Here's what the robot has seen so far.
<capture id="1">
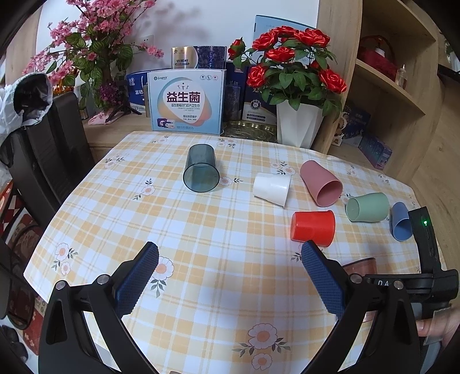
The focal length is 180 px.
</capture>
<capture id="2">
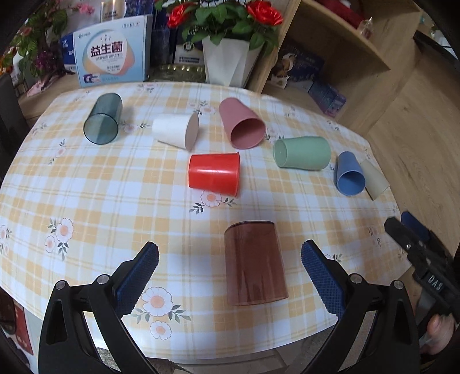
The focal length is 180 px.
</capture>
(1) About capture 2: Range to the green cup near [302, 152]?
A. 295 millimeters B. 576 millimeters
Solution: A
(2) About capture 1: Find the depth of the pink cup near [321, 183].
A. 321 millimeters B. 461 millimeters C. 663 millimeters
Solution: A
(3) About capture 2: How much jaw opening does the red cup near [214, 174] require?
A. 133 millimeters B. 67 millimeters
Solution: B
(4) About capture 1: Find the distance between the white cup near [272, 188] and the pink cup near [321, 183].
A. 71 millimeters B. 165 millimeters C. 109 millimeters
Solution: C
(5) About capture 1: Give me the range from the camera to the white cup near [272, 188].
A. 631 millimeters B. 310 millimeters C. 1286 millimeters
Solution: B
